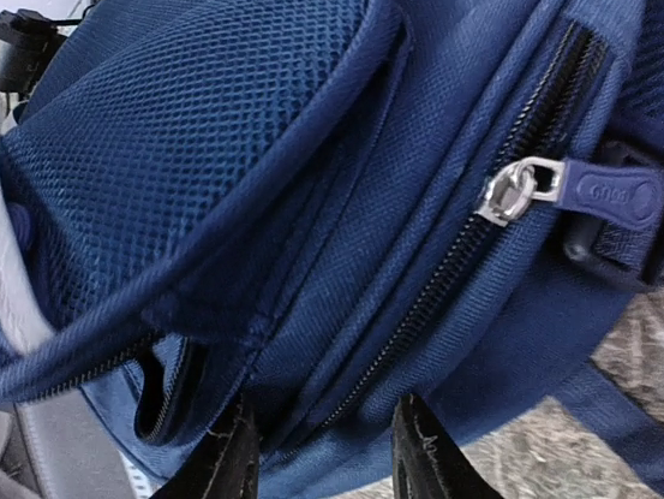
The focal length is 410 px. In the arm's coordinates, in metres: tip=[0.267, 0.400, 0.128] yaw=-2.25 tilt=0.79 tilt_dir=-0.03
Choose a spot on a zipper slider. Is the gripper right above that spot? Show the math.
Zipper slider: at (621, 195)
Spot straight below the gripper: (325, 419)
Error right in the image: about 0.069 m
Error up in the image: about 0.051 m
Image right, in the arm's axes = (cos(yaw), sin(yaw)) = (cos(-2.25), sin(-2.25)) = (-0.628, -0.778)
Image up, in the arm's axes = (-sin(yaw), cos(yaw)) = (0.778, -0.628)
Move = error right * image right + error up * image up = 0.069 * (-0.628, -0.778) + 0.051 * (0.778, -0.628) = (-0.004, -0.086) m
Target = tip + move = (0.267, 0.400) + (-0.004, -0.086) = (0.263, 0.314) m
Distance to move = sqrt((-0.004)^2 + (-0.086)^2) = 0.086 m
Lined up (within 0.02 m)? 0.086 >= 0.02, so no
